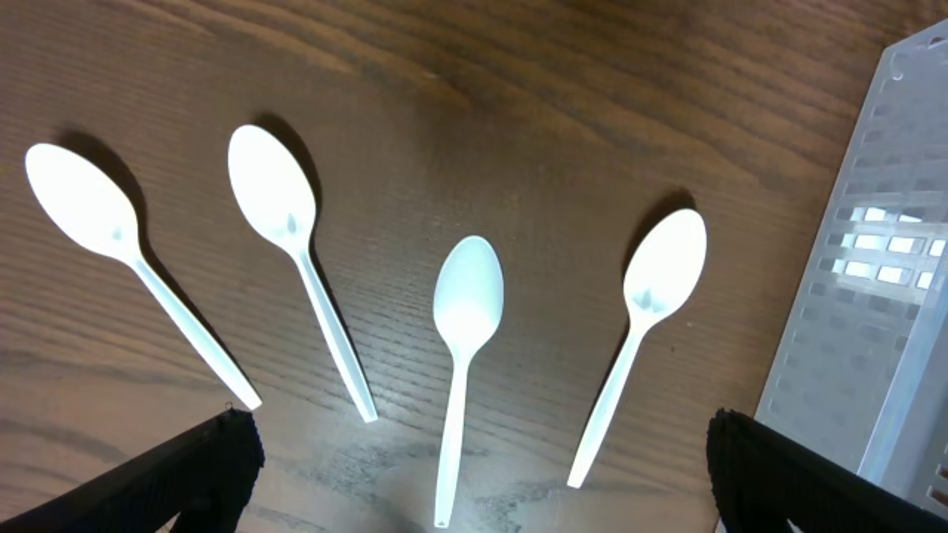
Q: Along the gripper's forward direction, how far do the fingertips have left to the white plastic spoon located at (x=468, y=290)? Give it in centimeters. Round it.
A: Roughly 16 cm.
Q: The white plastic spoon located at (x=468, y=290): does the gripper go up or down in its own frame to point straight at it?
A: Down.
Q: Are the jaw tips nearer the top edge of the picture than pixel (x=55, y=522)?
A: Yes.
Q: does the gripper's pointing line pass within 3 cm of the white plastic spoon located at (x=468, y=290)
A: No.
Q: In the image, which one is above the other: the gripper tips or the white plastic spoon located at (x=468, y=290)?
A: The white plastic spoon located at (x=468, y=290).
